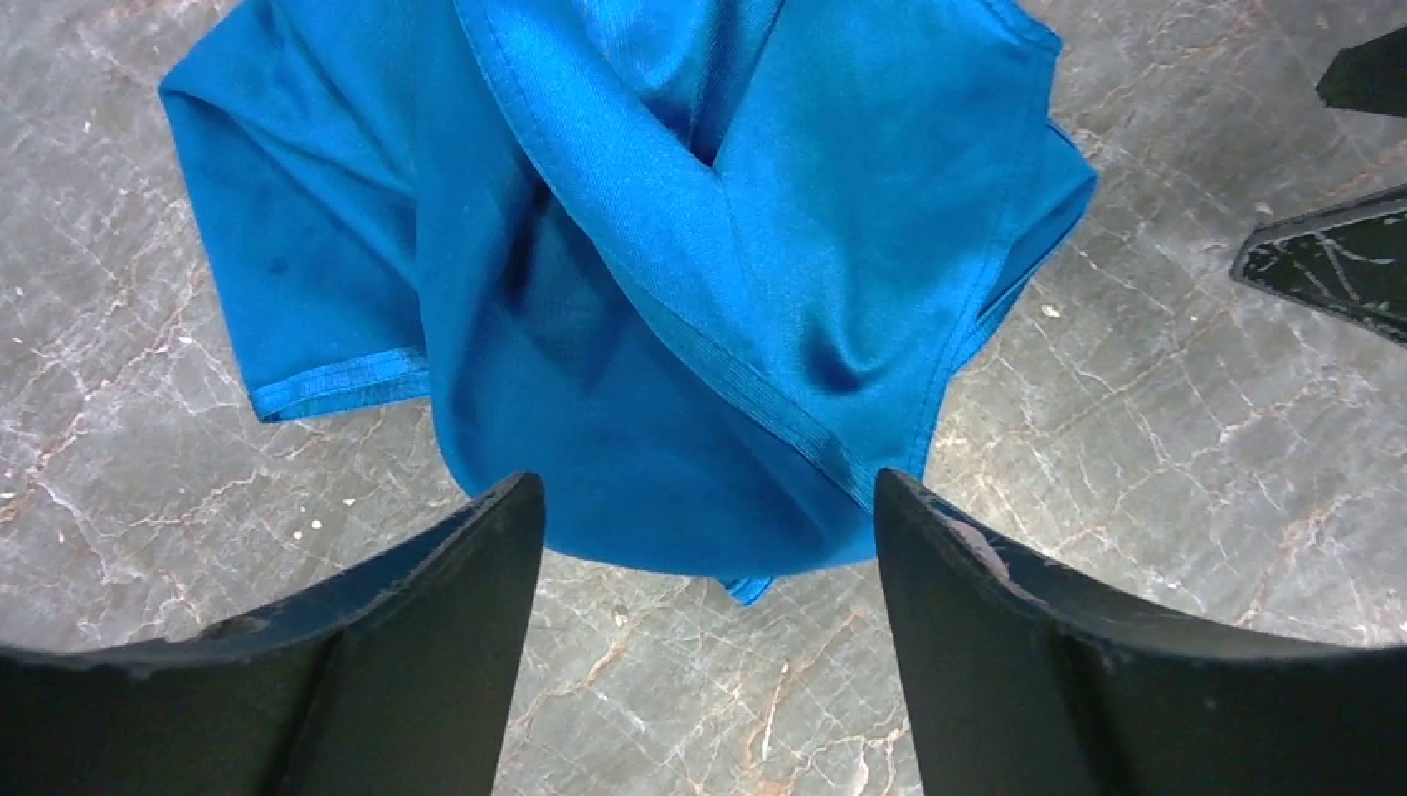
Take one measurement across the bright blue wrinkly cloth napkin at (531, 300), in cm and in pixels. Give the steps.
Real span ≈ 23.7 cm
Opposite edges: (223, 300), (1012, 300)
Span in the image = 1012 - 223 = 789 px
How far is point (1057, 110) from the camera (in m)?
0.22
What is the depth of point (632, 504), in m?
0.18
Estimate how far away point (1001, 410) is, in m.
0.23
